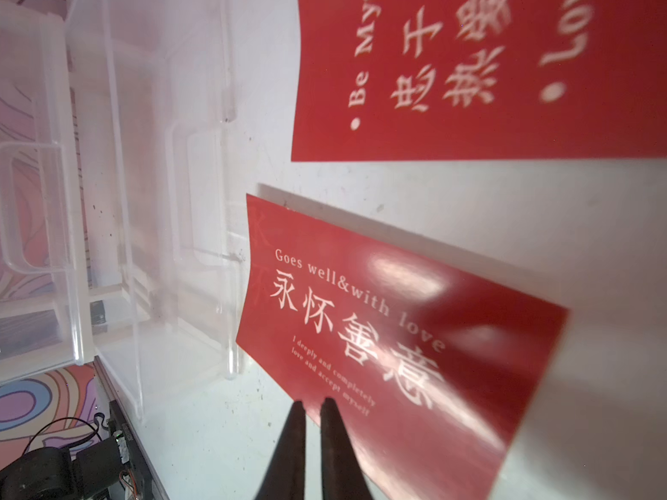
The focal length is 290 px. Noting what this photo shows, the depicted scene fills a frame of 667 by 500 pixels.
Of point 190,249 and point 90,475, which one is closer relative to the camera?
point 190,249

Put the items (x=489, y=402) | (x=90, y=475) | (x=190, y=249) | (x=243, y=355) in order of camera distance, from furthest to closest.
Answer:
(x=90, y=475), (x=190, y=249), (x=243, y=355), (x=489, y=402)

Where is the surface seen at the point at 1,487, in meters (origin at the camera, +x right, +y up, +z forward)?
(-0.438, -0.293, 0.347)

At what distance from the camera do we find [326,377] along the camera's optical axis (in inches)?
5.56

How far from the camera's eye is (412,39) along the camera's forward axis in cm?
9.9

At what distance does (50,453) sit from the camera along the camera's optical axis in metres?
0.379

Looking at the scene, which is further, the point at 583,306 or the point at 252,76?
the point at 252,76

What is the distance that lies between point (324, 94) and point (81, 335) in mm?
245

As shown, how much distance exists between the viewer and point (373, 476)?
0.130 meters

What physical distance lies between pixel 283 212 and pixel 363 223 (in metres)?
0.047

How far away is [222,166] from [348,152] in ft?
0.339

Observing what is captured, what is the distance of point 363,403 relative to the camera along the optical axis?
0.424 feet

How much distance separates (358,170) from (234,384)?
171 mm

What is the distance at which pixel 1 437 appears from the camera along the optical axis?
542 millimetres

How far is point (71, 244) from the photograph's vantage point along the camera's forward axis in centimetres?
19.9

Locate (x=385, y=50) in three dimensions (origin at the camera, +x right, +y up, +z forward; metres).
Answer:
(0.018, 0.067, 0.105)

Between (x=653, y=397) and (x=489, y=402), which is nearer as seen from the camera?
(x=653, y=397)

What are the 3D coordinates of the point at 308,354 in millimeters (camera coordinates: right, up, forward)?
(-13, -51, 148)

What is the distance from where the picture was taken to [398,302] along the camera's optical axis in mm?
112

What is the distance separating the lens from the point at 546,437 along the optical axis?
87mm

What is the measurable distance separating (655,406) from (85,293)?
0.301 m

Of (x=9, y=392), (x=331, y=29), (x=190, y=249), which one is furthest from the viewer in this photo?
(x=9, y=392)

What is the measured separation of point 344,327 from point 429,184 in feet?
0.226
